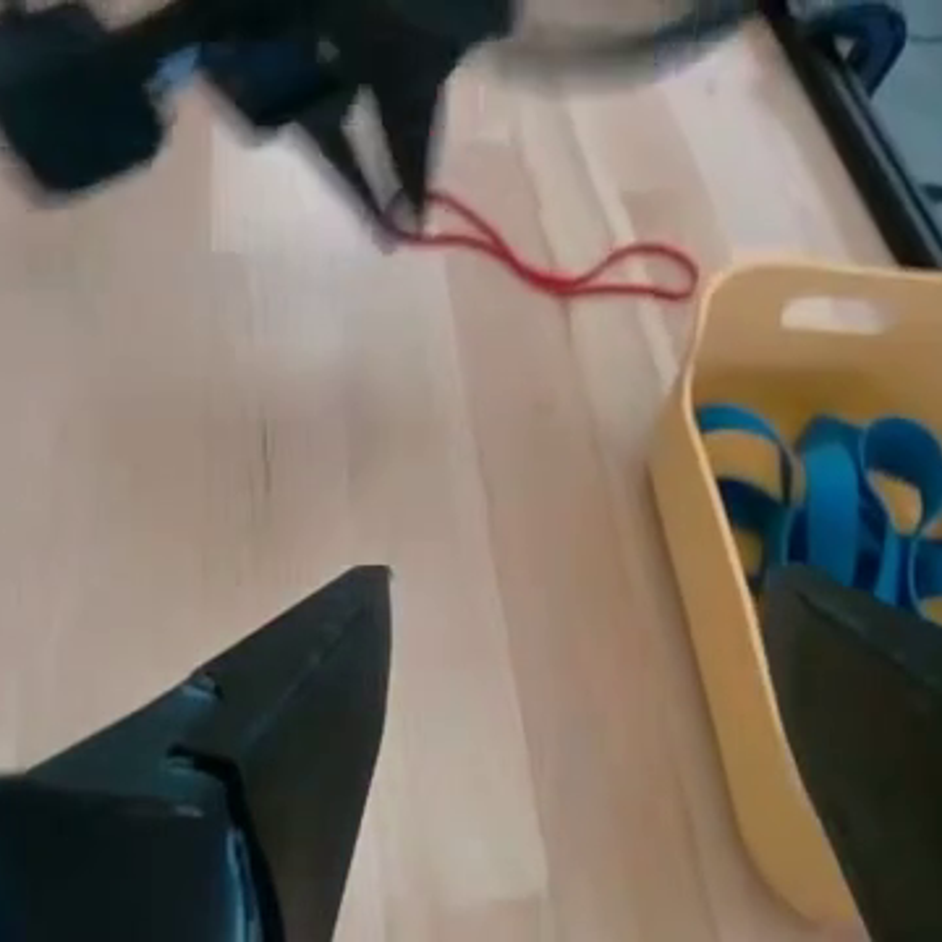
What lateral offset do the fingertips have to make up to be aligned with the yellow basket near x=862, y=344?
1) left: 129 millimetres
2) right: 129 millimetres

2

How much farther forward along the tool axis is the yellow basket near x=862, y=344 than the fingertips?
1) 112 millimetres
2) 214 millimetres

2

